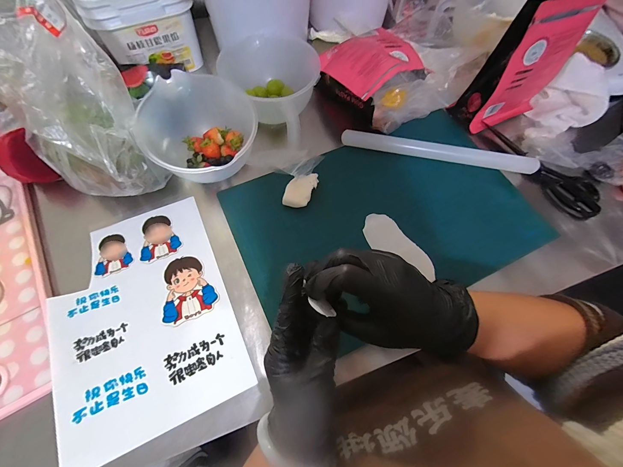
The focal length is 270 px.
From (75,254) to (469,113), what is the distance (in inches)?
27.31

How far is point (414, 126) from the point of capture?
466 millimetres

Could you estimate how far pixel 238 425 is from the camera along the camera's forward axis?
313 millimetres

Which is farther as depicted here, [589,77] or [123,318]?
[589,77]

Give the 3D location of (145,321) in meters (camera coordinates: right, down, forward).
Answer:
(-0.214, 0.114, 0.353)

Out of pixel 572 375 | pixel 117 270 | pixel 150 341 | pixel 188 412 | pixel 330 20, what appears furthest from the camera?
pixel 330 20

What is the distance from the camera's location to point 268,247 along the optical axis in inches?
15.70

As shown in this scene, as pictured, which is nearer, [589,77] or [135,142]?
[135,142]

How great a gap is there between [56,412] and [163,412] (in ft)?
0.362

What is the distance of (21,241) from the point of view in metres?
0.384

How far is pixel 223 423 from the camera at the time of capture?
0.315 m

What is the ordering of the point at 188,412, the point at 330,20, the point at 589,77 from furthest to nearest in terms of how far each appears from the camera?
the point at 330,20 → the point at 589,77 → the point at 188,412

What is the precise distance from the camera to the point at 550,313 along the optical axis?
283mm

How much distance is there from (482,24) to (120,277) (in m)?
0.767

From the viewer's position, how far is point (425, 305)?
0.239 metres

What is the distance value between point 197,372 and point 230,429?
74 millimetres

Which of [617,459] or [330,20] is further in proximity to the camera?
[330,20]

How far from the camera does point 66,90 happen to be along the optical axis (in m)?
0.325

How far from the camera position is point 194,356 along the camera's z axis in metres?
0.339

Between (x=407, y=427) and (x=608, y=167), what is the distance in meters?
0.528

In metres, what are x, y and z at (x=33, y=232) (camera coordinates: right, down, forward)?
(-0.390, -0.001, 0.385)

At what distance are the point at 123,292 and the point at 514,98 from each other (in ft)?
2.259

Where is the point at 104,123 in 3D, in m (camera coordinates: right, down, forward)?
(-0.261, -0.139, 0.346)
